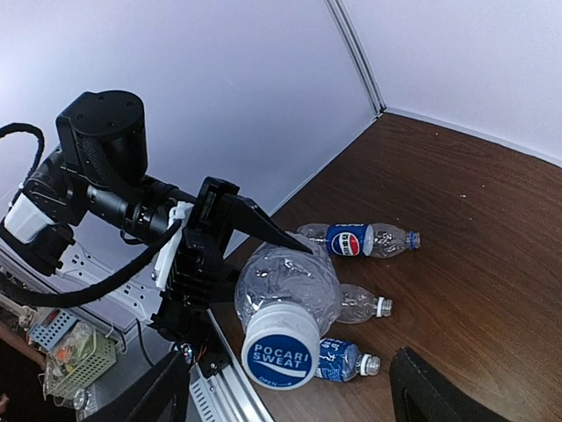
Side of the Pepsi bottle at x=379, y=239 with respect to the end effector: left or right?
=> Right.
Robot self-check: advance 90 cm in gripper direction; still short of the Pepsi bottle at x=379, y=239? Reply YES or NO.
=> NO.
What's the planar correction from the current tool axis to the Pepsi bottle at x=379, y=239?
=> 15.9 cm right / 15.8 cm down.
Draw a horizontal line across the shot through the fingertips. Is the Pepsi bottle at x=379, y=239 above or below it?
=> Above.
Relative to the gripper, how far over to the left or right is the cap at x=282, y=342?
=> 0.3 cm left.
